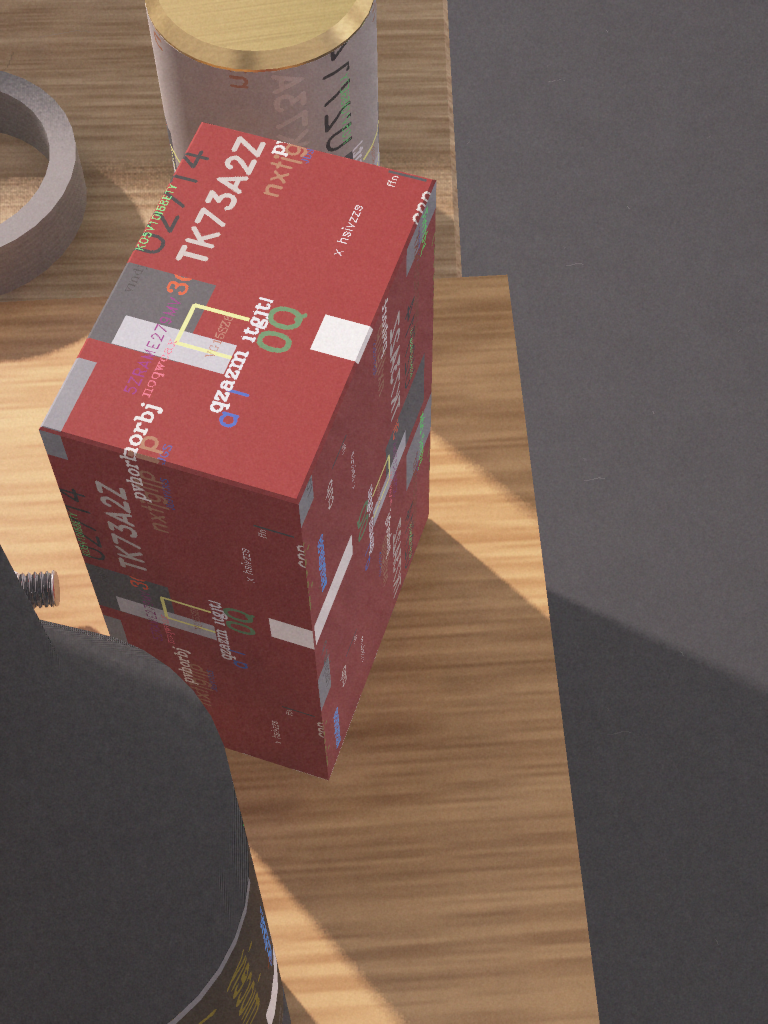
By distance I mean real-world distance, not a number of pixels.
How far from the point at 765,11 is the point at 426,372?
157.2 cm

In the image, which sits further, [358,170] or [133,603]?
[133,603]

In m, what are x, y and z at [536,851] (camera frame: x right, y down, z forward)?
(0.045, 0.101, 0.494)

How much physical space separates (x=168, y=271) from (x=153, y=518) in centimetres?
5.9

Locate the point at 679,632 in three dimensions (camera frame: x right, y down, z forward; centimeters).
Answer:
(26.6, 10.8, 149.4)

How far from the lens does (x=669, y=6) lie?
6.224 feet

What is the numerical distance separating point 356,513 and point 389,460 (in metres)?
0.030

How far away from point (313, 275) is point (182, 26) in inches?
6.36

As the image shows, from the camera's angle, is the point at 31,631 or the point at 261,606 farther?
the point at 261,606

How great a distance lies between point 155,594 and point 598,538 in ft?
3.750

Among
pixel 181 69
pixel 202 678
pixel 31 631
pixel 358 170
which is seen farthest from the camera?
pixel 181 69

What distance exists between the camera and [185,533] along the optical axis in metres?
0.395

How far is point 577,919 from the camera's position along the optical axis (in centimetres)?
48.3

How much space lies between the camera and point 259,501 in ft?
1.210

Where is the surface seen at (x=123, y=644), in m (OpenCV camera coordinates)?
(-0.049, 0.025, 0.313)

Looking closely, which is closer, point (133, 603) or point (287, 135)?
point (133, 603)

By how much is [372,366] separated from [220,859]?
0.463 feet

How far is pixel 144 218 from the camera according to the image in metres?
0.621

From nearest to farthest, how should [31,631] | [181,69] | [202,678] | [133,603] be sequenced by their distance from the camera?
[31,631]
[133,603]
[202,678]
[181,69]

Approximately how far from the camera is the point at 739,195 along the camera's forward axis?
1753 millimetres

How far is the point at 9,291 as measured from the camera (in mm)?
603

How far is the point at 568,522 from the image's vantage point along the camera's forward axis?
155.3 centimetres

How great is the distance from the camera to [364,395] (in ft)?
1.310
